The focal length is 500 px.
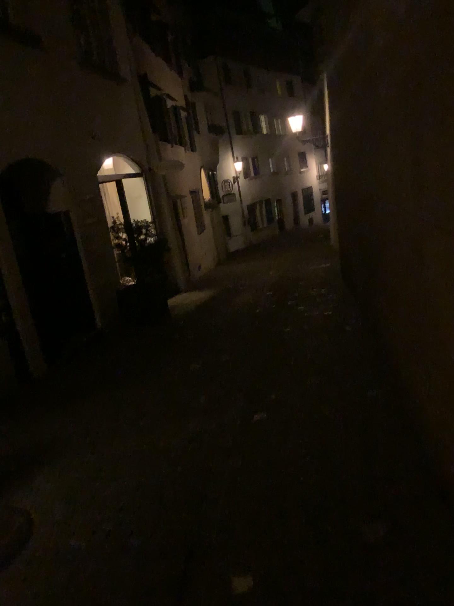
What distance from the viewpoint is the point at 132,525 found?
2557mm

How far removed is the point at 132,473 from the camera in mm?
3068

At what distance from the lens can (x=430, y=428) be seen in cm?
250

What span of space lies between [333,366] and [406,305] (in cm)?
172

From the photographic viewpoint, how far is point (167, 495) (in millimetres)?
2793

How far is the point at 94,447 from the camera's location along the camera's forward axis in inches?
137

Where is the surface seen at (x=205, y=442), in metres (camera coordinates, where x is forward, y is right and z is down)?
(3.36, -0.14, 0.98)

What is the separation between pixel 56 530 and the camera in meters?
2.61

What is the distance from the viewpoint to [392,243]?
2.94 m

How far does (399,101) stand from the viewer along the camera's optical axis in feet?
8.04

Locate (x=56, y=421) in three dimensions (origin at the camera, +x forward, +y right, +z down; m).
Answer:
(4.01, -1.35, 1.00)

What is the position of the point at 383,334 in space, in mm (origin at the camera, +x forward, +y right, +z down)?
(4285, 1342, 319)

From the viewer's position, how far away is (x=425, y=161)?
6.93 ft

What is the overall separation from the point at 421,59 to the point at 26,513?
2965 millimetres
